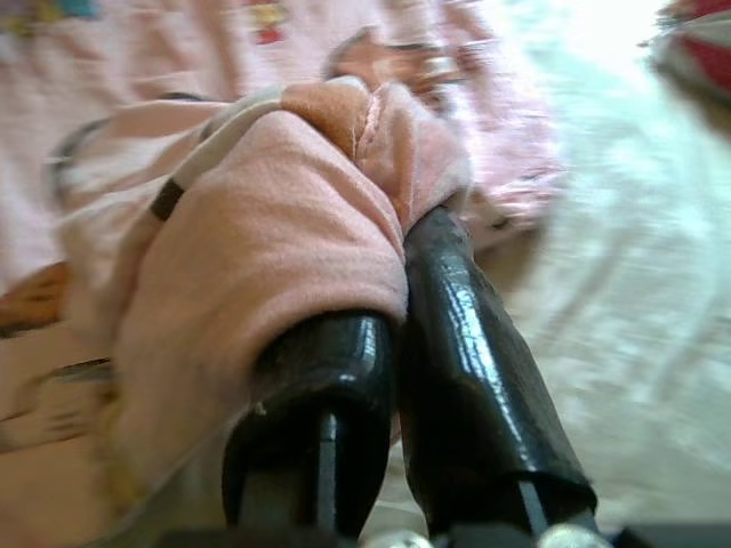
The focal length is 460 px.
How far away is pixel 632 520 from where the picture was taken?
35.8cm

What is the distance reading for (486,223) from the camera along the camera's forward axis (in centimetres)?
43.5

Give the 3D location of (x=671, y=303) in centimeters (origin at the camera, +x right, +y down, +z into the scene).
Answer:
(34.1, 3.7, 49.4)

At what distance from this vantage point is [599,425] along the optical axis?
39.7cm

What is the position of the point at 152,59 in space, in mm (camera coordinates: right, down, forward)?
(-231, -233, 501)

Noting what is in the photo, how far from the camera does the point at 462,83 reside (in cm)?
60.9

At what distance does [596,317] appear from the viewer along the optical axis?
1.519 ft

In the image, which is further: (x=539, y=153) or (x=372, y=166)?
(x=539, y=153)

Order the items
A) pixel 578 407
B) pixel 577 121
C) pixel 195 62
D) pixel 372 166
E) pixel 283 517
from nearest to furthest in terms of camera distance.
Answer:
pixel 283 517, pixel 372 166, pixel 578 407, pixel 195 62, pixel 577 121

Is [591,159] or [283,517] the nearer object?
[283,517]

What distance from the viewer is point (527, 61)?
730 millimetres

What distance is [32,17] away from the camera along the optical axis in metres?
0.486

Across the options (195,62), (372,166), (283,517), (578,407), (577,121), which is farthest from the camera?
(577,121)

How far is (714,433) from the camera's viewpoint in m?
0.416

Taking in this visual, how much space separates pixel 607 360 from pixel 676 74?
54.9 cm

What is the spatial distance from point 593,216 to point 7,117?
0.630 m

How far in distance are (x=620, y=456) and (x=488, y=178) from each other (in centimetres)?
29.6

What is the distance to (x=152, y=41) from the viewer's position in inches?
20.37

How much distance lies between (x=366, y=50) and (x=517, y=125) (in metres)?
0.224

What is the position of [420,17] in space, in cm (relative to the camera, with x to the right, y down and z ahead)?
(8.7, -37.0, 66.1)

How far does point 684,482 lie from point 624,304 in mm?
174

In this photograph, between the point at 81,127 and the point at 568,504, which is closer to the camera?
the point at 568,504

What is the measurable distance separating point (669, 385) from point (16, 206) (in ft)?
2.003
